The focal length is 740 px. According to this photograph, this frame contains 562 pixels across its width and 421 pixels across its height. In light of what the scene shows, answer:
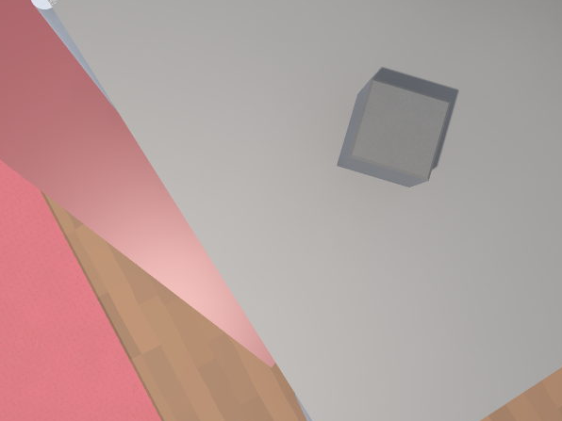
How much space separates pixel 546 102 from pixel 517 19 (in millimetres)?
35

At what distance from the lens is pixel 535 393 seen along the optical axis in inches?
19.86

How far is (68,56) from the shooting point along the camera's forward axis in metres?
0.493

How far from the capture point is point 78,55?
34.8cm

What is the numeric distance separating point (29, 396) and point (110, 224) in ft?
2.479

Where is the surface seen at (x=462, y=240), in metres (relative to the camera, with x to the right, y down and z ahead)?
(0.070, 0.012, 0.288)

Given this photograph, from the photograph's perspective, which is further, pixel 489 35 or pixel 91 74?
pixel 91 74

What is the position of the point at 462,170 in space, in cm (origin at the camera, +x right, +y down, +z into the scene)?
(7.0, -1.6, 29.0)

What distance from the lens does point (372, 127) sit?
0.259m

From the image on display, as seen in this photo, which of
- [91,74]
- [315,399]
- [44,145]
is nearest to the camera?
[315,399]

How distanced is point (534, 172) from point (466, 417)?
9.7 centimetres

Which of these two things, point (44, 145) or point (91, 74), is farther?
point (44, 145)

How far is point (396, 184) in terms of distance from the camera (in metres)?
0.288

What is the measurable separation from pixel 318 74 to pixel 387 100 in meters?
0.039

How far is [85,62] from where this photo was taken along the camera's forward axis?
36.2 centimetres

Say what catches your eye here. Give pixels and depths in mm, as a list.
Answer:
- cube (393, 133): 259 mm

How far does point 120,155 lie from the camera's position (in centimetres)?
49.2

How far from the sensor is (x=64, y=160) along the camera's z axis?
1.604ft
